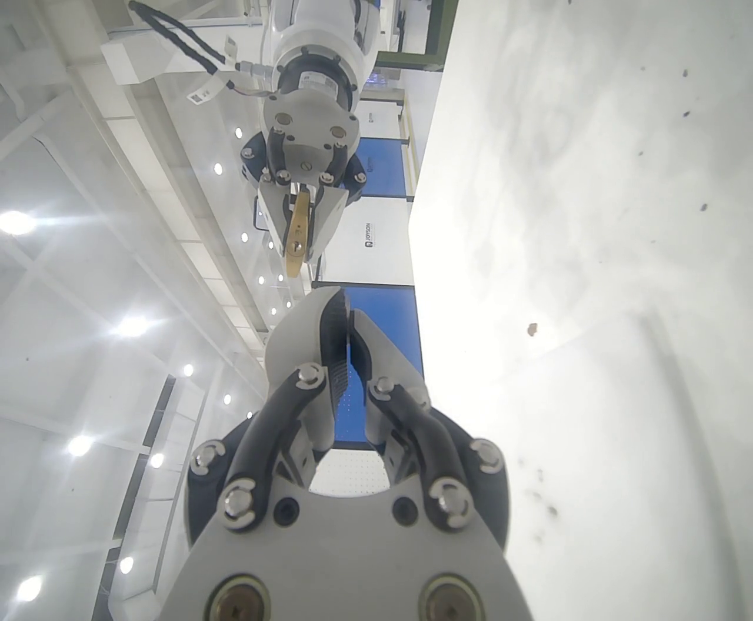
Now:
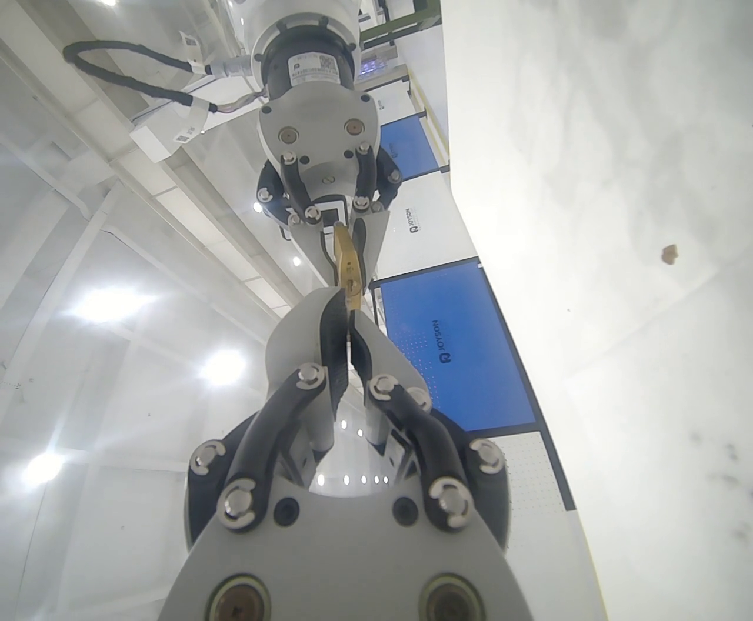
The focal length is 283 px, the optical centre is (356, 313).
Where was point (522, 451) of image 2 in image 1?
hidden
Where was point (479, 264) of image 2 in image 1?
[413, 293]
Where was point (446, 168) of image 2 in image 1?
[411, 198]
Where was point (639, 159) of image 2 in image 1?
[534, 256]
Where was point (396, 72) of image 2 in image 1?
[393, 93]
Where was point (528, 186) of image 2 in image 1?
[464, 246]
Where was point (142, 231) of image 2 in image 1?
[78, 151]
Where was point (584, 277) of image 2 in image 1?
[482, 328]
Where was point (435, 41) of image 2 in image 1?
[434, 83]
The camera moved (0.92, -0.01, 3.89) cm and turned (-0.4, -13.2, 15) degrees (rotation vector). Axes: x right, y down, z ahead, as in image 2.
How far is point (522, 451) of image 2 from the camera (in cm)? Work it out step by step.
In image 1: hidden, so can't triangulate
Estimated depth ≈ 179.1 cm
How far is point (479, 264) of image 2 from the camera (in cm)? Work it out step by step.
In image 1: (413, 293)
Lens distortion: small
With the camera's turn undone = (413, 293) rotated by (0.4, 13.2, -15) degrees = (477, 265)
Parallax in x = 477 - 479 = -2 px, too small to triangulate
Estimated depth ≈ 255.2 cm
